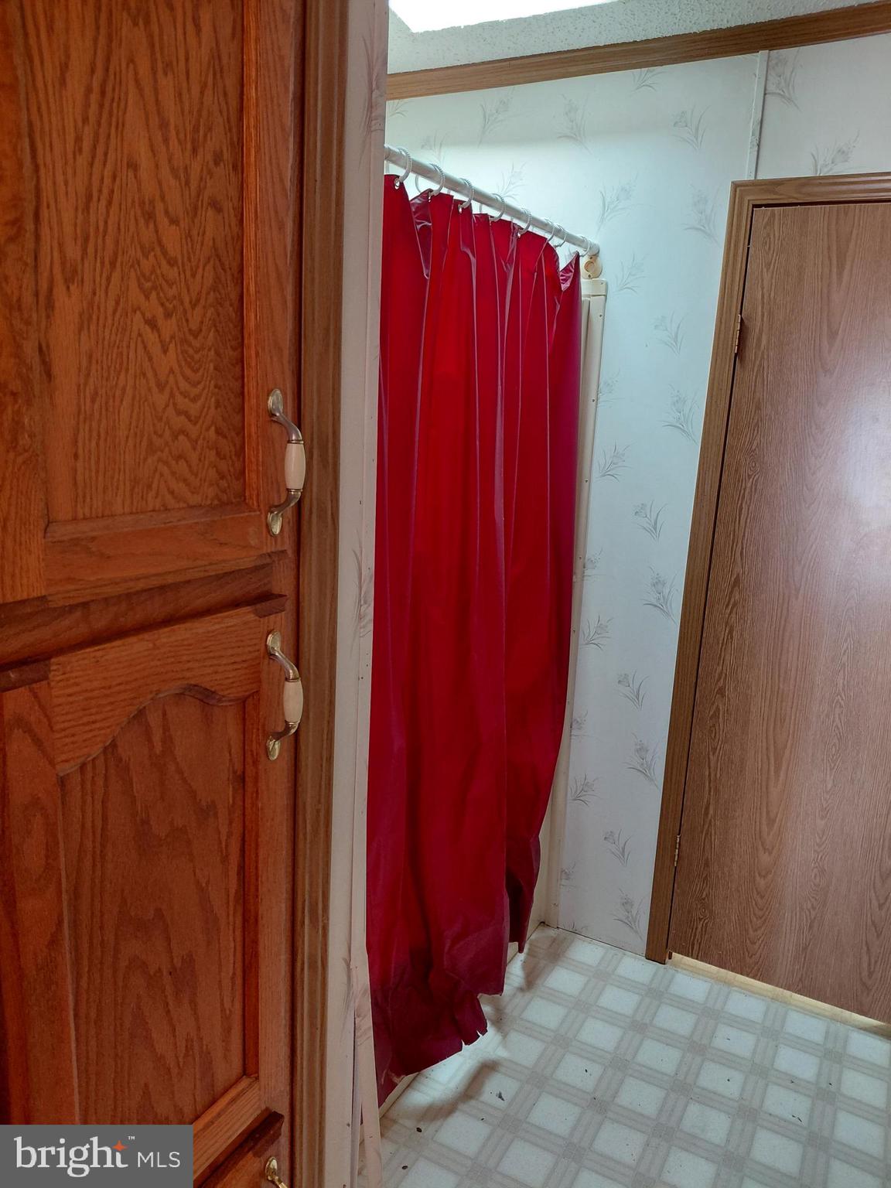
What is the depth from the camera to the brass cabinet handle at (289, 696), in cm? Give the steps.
Edge pixels: (274, 631), (275, 760)
Real span across the line of sight ≈ 11.4 cm
Apparent span = √((275 - 274)² + (760 - 631)²) = 129 px
Focal length ≈ 860 px
Depth = focal length × real span / apparent span = 860 × 11.4 / 129 = 76.0 cm
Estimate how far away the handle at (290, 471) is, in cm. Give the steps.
Edge pixels: (277, 388), (276, 536)
Real span across the line of sight ≈ 12.4 cm
Apparent span = √((277 - 276)² + (536 - 388)²) = 148 px
Depth = focal length × real span / apparent span = 860 × 12.4 / 148 = 72.1 cm
